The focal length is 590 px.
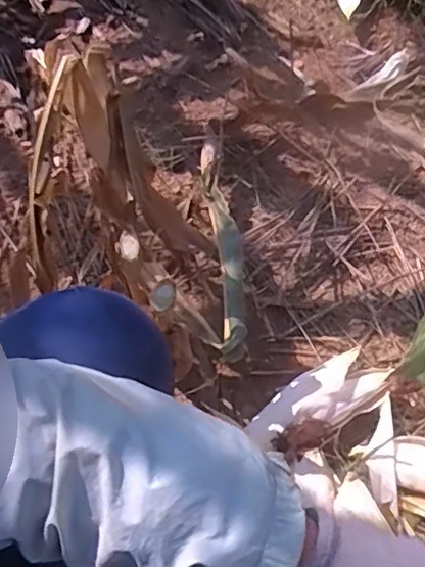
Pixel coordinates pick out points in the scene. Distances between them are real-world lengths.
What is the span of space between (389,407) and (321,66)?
69.7cm

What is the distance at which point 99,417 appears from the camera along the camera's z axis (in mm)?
281

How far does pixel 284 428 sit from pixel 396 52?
78.3 centimetres

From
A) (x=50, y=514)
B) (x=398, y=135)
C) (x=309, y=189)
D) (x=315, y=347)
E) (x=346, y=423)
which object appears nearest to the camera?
(x=50, y=514)

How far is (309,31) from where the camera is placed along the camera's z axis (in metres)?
1.149

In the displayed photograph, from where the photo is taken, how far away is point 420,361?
0.754m

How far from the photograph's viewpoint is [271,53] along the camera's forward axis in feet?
3.632

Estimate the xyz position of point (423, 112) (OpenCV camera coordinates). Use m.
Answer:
(0.387, -0.313, 1.037)

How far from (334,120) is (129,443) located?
86.3cm

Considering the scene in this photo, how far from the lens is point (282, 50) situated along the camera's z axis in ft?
3.650

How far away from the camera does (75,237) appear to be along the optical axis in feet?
3.062

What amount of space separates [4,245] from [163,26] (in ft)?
1.840

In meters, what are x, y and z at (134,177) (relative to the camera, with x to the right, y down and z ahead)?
(-0.084, -0.117, 0.647)

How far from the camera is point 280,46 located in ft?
3.652

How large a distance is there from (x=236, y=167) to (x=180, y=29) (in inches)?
13.91

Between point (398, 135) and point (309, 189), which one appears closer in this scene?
point (309, 189)

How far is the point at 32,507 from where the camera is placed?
264mm

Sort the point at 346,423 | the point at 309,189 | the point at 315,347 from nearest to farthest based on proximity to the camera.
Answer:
the point at 346,423 < the point at 315,347 < the point at 309,189

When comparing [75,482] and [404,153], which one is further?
[404,153]

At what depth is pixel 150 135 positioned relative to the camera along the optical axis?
994 millimetres

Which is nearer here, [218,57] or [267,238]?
[267,238]

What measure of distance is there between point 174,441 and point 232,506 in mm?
39

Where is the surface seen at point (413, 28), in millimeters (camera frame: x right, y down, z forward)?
(388, -494, 1090)
